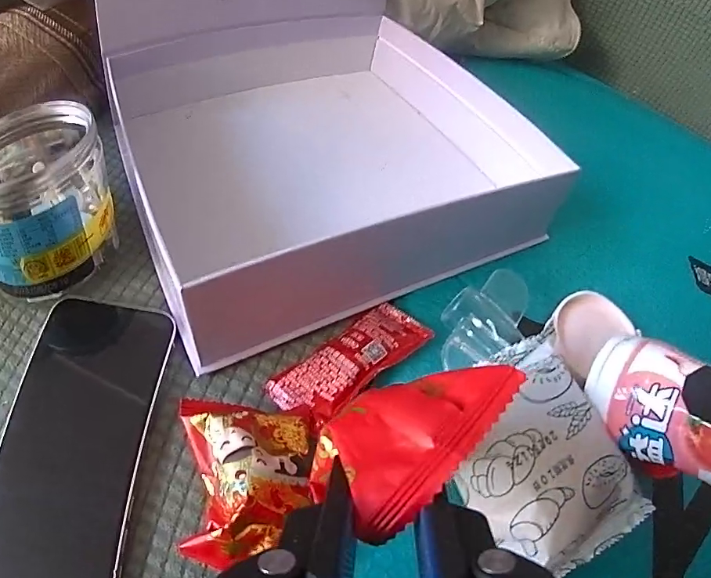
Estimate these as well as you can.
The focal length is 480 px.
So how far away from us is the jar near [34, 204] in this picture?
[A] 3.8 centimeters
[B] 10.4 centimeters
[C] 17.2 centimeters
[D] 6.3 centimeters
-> C
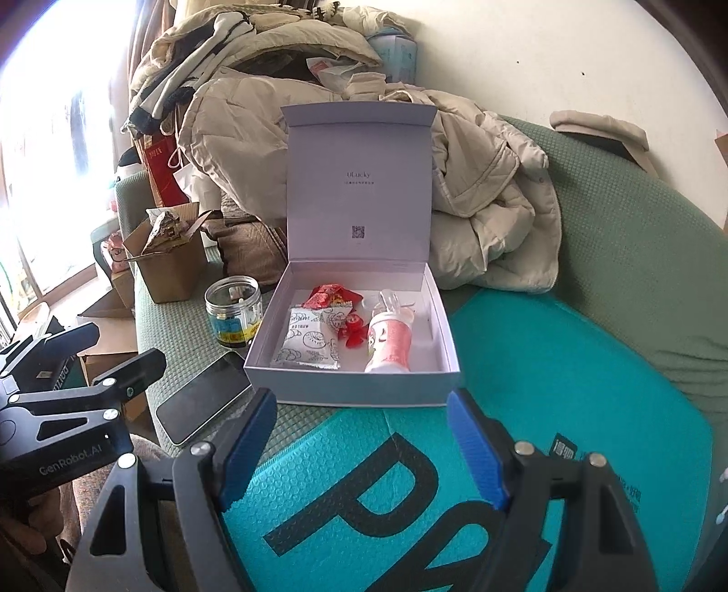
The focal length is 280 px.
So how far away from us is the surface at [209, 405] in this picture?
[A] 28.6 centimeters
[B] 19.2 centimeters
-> A
